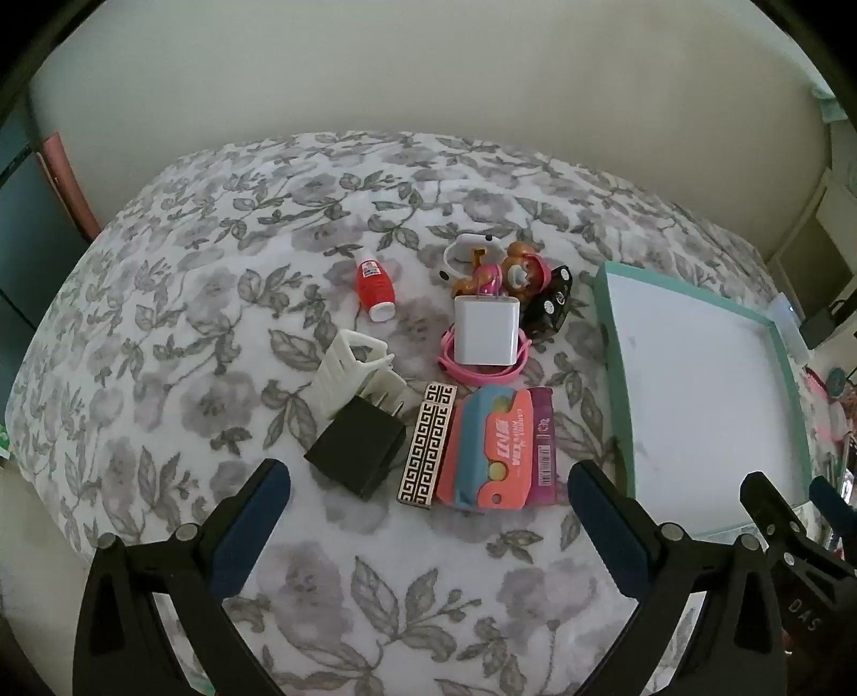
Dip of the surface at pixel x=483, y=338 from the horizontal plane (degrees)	46
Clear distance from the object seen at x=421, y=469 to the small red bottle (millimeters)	66
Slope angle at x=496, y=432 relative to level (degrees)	3
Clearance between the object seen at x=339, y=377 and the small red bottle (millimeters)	38
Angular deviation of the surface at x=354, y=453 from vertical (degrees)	87
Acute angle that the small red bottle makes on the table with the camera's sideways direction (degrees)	69
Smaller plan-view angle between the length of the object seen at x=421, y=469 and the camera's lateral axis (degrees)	77
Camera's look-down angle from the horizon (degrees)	59
